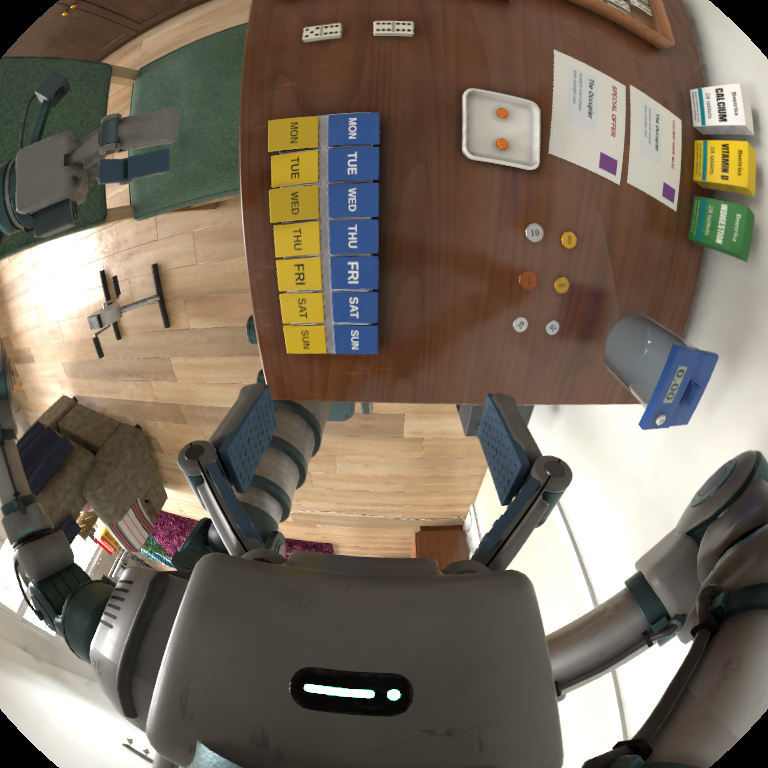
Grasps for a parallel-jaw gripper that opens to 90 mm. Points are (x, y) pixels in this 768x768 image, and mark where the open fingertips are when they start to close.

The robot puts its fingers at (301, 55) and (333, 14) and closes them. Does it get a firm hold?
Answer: Yes

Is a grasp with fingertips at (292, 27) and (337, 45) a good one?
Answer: No

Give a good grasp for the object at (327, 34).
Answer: [[322, 46], [323, 22]]

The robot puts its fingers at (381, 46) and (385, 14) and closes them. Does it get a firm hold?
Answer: Yes

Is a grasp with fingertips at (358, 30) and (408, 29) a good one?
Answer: No

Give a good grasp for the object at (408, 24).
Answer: [[392, 42], [393, 18]]

